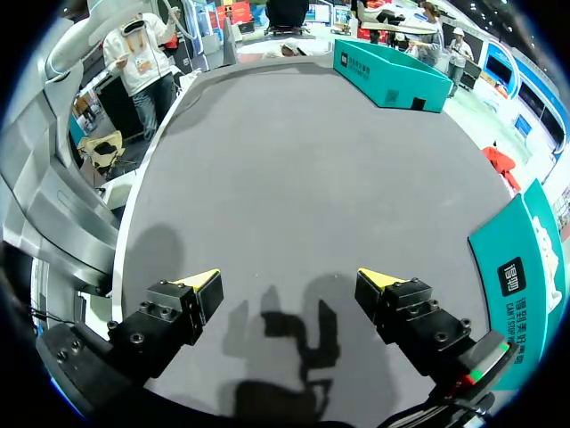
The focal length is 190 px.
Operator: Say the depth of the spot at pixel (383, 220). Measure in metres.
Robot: 0.254
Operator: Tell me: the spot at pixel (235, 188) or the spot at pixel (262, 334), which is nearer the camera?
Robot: spot at pixel (262, 334)
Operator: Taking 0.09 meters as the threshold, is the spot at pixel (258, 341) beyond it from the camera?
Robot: Yes
